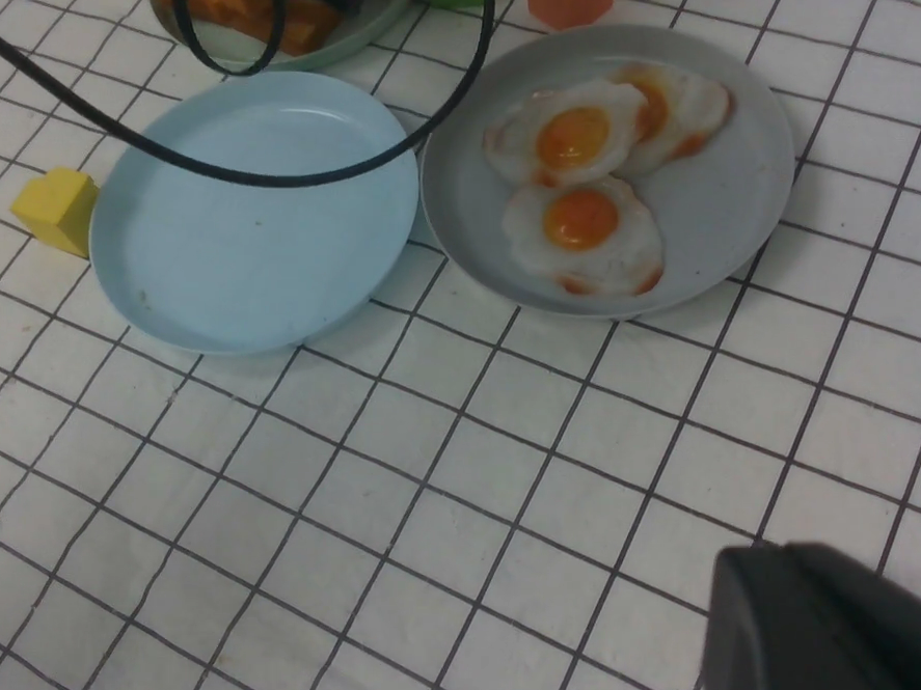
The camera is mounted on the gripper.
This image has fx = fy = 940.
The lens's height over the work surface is 42 cm.
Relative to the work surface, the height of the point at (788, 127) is 2 cm.
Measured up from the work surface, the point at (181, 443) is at 0 cm.
